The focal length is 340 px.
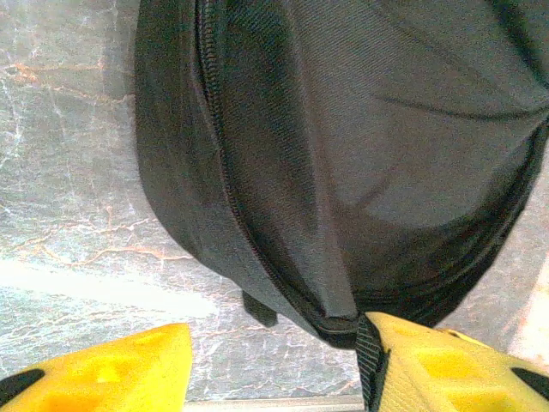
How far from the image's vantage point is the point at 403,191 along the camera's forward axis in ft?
0.679

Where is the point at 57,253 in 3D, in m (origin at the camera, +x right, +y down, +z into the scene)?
(-0.123, 0.027, 0.193)

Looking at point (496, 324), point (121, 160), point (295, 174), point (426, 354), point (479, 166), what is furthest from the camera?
point (496, 324)

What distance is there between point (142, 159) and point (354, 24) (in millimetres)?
134

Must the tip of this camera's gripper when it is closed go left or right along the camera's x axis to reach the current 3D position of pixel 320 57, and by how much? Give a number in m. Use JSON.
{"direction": "right", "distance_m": 0.020}

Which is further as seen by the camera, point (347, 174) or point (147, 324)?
point (147, 324)

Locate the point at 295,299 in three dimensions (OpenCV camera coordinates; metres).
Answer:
(0.012, 0.043, 0.157)

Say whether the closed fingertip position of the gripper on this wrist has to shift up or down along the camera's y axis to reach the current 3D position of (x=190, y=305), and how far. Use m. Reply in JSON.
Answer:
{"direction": "down", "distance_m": 0.038}

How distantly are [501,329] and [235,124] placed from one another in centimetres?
63.7

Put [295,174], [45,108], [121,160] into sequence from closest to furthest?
[295,174]
[45,108]
[121,160]

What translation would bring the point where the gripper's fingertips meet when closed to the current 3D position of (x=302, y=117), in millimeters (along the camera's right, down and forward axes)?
(11, -69, 34)

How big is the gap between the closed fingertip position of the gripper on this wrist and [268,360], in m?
0.228

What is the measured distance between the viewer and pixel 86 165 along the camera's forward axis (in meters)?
0.191

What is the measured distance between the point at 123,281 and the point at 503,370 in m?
0.208

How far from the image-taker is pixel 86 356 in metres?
0.070

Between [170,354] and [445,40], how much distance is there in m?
0.184

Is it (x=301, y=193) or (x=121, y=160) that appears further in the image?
(x=121, y=160)

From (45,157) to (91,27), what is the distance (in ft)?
0.241

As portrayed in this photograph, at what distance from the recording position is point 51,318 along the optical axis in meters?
0.199

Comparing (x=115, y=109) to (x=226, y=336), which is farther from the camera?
(x=226, y=336)

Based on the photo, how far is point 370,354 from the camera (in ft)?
0.268

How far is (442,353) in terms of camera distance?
7.0 centimetres

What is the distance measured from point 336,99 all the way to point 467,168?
0.124 metres

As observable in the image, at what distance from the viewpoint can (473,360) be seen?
0.066 m

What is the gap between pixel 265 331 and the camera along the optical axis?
0.948ft

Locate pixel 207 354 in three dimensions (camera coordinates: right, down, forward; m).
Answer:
(-0.049, 0.116, 0.263)

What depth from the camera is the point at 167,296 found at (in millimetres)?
235
